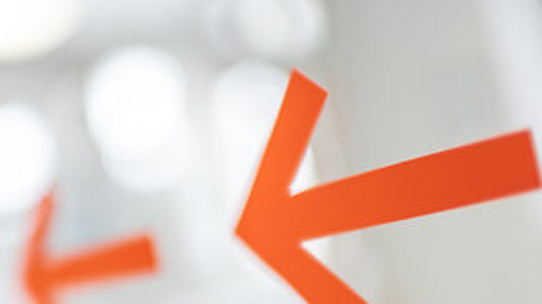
[request] How far does the camera sit from the orange sticker at pixel <362, 202>?
[reply] 35 centimetres
